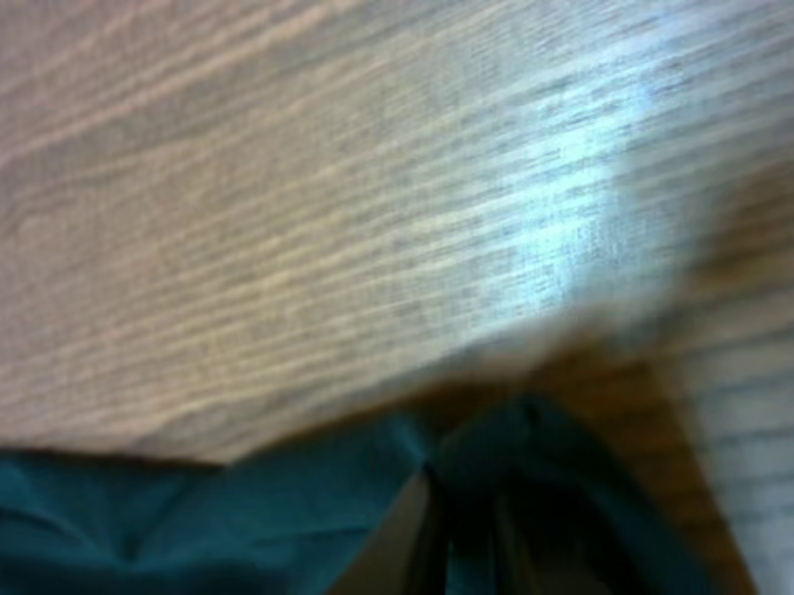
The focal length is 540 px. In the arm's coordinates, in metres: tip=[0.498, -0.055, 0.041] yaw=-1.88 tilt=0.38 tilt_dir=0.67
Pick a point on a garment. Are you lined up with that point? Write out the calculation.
Garment: pixel (62, 523)
Spot straight below the gripper: (522, 397)
Error right in the picture ≈ -0.185 m
Error up in the picture ≈ -0.079 m
Picture right, in the arm's axes = (cos(yaw), sin(yaw)) = (cos(-1.88), sin(-1.88)) = (-0.304, -0.953)
Picture up, in the arm's axes = (-sin(yaw), cos(yaw)) = (0.953, -0.304)
Move = error right * picture right + error up * picture up = -0.185 * (-0.304, -0.953) + (-0.079) * (0.953, -0.304) = (-0.019, 0.200) m
New position = tip + move = (0.498, -0.055) + (-0.019, 0.200) = (0.479, 0.145) m
Length of the move = sqrt((-0.019)^2 + 0.200^2) = 0.201 m
Lined up (within 0.02 m)? 0.201 >= 0.02, so no
